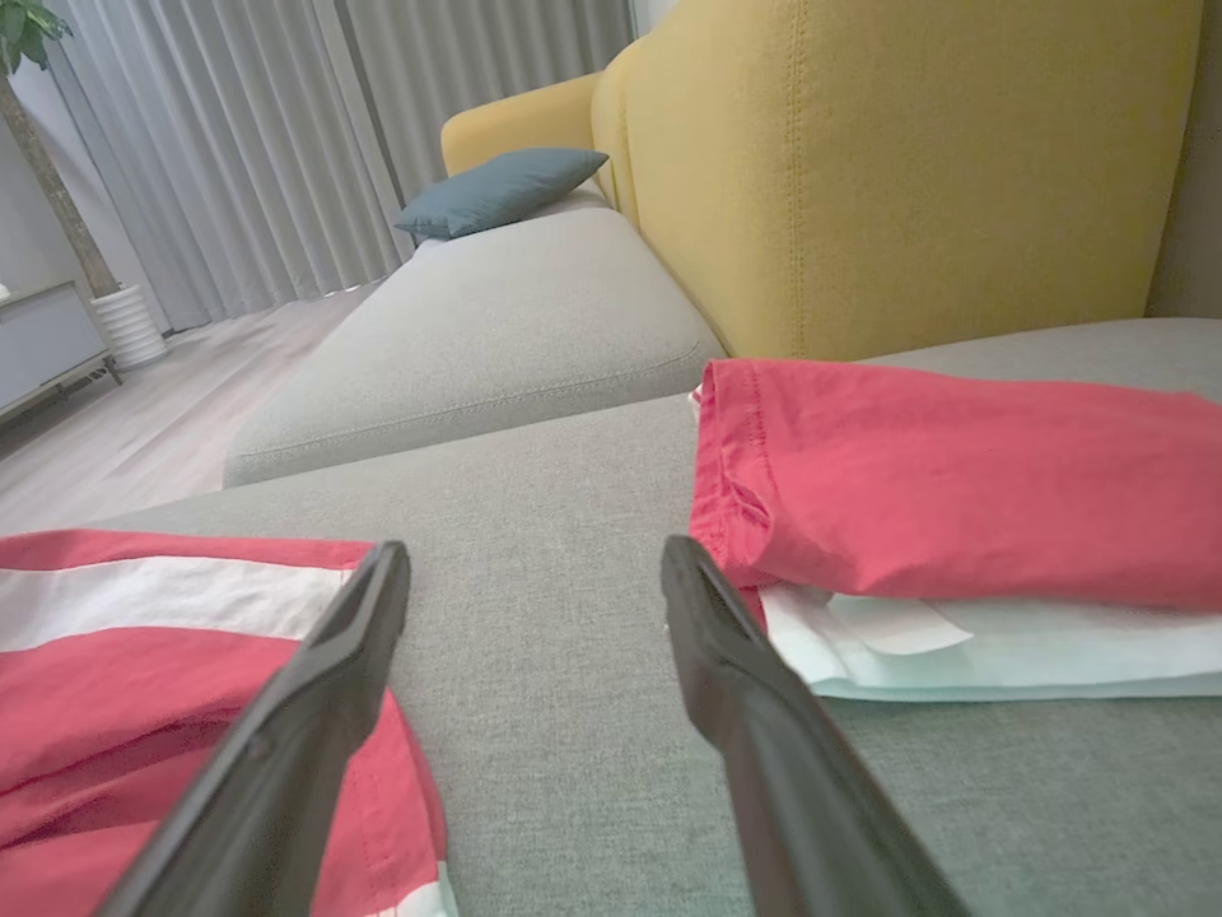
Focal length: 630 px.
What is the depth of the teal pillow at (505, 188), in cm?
168.3
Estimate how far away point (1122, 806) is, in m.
0.14
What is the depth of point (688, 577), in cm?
9.6
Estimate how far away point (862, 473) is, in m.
0.22
